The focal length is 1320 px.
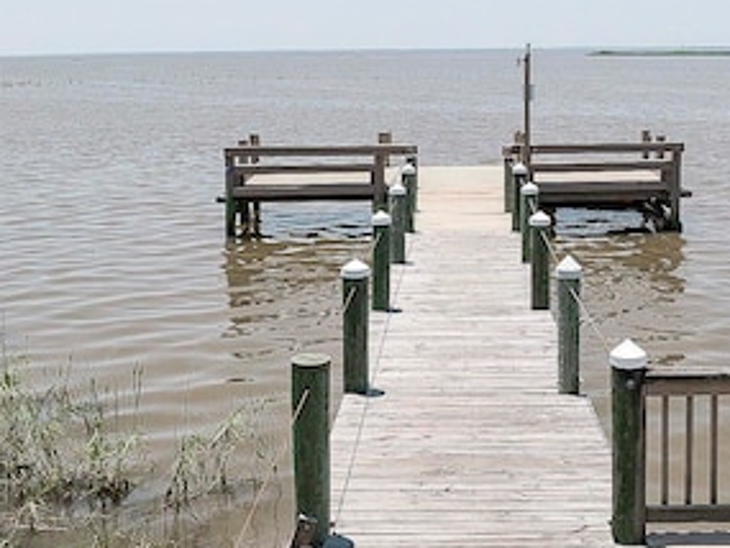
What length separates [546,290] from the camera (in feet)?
40.2

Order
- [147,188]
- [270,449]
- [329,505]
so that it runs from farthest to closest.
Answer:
1. [147,188]
2. [270,449]
3. [329,505]

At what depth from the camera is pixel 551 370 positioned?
10.1 metres

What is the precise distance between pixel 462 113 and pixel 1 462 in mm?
58252

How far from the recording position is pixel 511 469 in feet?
25.6

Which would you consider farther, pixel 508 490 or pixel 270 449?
pixel 270 449

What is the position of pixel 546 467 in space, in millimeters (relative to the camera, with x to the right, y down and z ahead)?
(1093, 1161, 7828)

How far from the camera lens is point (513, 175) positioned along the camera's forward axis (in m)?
18.3

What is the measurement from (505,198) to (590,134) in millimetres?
29925

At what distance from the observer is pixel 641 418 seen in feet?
21.6

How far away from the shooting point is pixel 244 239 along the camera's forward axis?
22.7 m

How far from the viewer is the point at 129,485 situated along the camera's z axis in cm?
983

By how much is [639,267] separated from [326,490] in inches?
546

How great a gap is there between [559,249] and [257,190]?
5048 mm

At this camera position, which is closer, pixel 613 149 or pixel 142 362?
pixel 142 362

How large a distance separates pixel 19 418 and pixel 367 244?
39.9ft

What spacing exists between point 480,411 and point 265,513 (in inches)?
68.9

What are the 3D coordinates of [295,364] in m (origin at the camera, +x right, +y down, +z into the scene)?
(-0.35, 0.46, 6.72)

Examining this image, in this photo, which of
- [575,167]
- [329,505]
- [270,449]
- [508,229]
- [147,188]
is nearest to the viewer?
[329,505]

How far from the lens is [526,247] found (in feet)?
48.6

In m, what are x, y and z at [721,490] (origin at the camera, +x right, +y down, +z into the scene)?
(2.70, 1.64, 9.82)

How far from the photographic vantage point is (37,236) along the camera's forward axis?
23261 mm

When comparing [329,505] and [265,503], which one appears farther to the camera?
[265,503]
